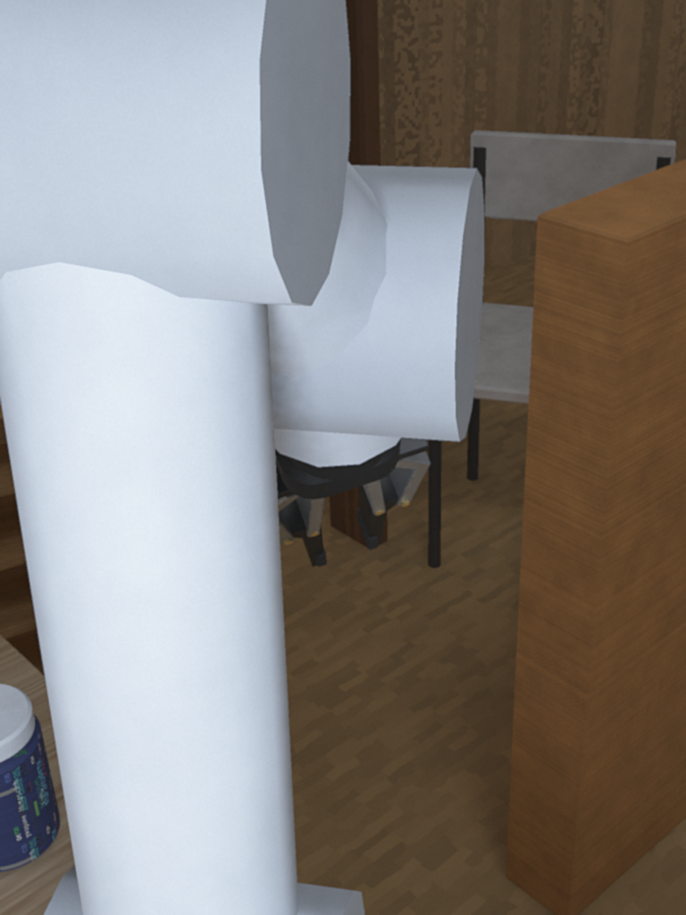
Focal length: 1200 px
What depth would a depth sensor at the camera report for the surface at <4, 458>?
2.02 metres.

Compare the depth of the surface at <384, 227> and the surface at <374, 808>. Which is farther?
The surface at <374, 808>.

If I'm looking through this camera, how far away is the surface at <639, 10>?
3.99 metres.

